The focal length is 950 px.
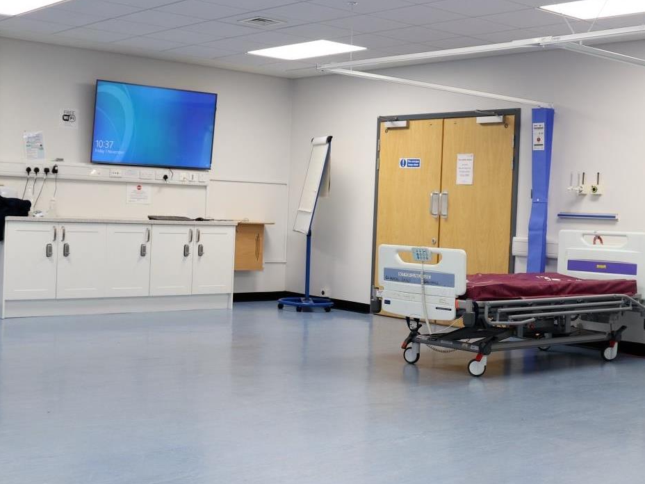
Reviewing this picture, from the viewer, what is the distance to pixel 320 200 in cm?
1100

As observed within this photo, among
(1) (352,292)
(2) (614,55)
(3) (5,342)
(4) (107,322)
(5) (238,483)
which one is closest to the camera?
(5) (238,483)

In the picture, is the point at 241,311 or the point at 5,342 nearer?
the point at 5,342

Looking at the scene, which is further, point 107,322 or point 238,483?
point 107,322

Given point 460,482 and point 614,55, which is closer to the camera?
point 460,482

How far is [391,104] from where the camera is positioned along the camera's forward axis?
1010 centimetres

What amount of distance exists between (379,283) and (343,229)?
3.43 feet

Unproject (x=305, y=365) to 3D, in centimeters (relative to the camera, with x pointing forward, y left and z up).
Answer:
(669, 12, -87)

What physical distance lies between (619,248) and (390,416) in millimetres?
3459

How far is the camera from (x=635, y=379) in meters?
6.66

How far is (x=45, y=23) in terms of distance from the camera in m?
8.41

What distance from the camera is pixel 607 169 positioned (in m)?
8.05

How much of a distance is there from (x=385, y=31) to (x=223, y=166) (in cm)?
341

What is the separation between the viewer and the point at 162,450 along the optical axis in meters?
4.24

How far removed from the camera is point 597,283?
7.18 metres

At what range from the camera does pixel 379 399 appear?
560 centimetres

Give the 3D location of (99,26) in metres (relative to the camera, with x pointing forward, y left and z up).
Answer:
(8.44, 1.97, 1.91)

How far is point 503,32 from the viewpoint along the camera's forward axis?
25.8 ft

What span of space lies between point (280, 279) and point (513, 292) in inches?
204

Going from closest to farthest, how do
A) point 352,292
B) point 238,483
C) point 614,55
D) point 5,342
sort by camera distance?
point 238,483 → point 614,55 → point 5,342 → point 352,292

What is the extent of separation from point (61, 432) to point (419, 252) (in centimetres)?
305

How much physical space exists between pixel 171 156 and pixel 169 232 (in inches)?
38.0

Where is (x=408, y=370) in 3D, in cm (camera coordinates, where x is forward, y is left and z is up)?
(666, -61, -91)
